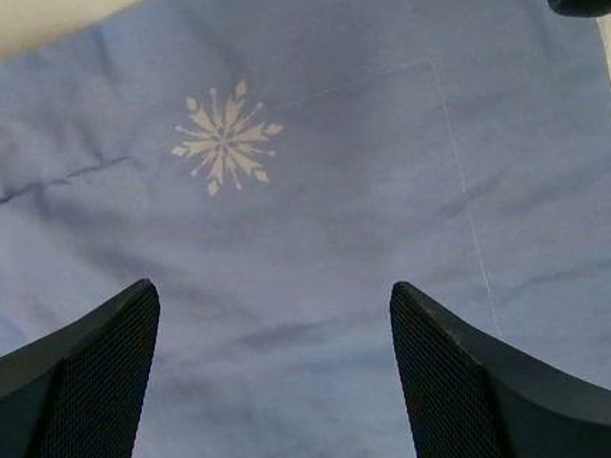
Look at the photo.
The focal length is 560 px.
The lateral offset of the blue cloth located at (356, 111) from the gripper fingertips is 2.9 cm to the right.
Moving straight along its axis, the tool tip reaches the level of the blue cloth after 7.2 cm.
